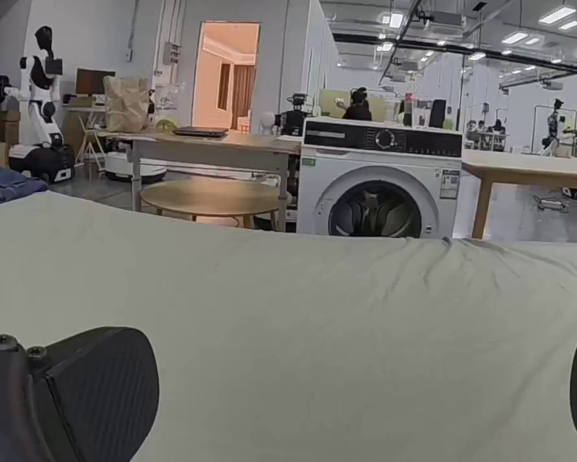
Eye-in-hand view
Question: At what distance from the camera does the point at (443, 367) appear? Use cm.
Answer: The camera is 41 cm from the point at (443, 367).

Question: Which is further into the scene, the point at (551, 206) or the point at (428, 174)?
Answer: The point at (551, 206) lies farther out.

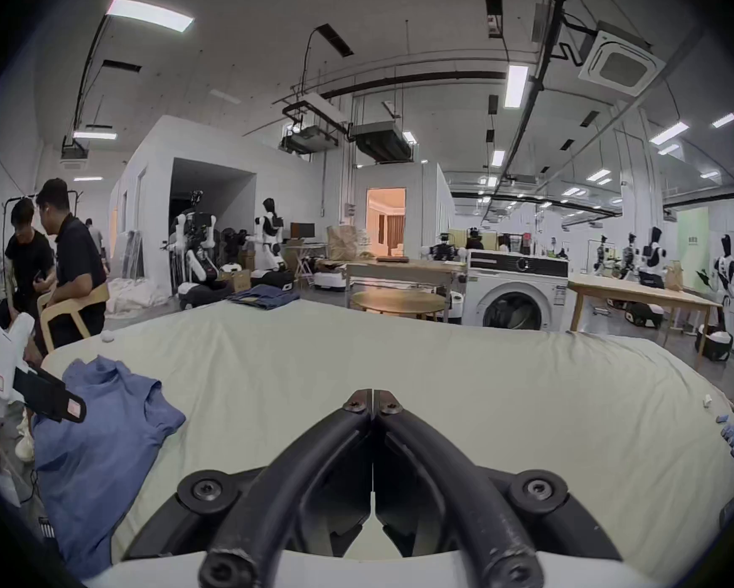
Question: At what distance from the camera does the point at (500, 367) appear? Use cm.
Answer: The camera is 52 cm from the point at (500, 367).

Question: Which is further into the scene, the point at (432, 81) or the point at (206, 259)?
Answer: The point at (432, 81) lies farther out.

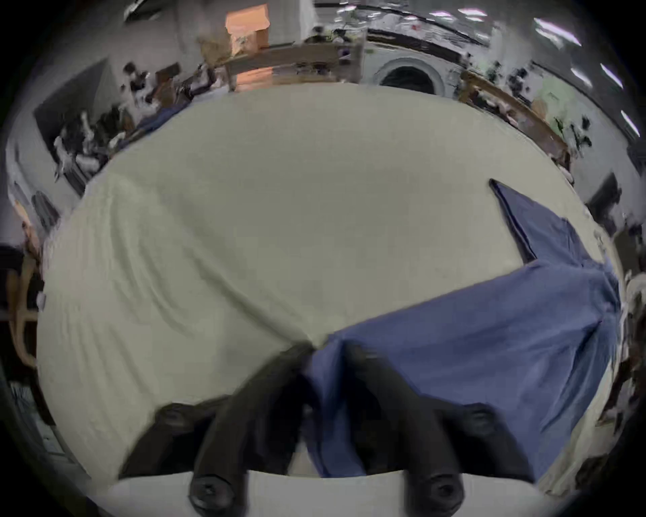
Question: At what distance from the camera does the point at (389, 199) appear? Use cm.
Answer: The camera is 17 cm from the point at (389, 199).

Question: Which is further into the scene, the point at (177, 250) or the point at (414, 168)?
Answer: The point at (414, 168) lies farther out.

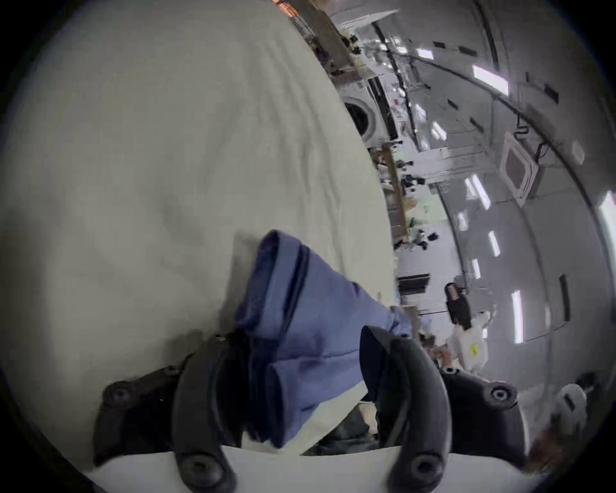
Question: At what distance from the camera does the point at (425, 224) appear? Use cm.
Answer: The camera is 450 cm from the point at (425, 224).

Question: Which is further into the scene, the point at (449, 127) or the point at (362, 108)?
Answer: The point at (449, 127) lies farther out.

